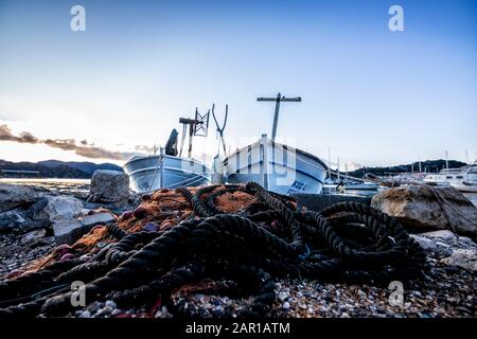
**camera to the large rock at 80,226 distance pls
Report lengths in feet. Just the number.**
9.3

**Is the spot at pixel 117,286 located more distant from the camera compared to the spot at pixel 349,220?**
no

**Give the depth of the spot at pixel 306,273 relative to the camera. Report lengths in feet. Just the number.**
5.7

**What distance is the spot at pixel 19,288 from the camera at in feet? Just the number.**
5.6

